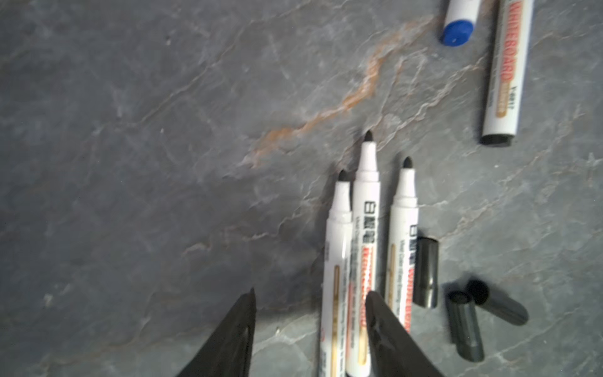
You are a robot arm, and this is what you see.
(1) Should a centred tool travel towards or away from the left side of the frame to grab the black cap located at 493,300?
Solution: Away from.
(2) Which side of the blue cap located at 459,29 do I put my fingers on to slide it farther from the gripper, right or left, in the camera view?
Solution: Left.
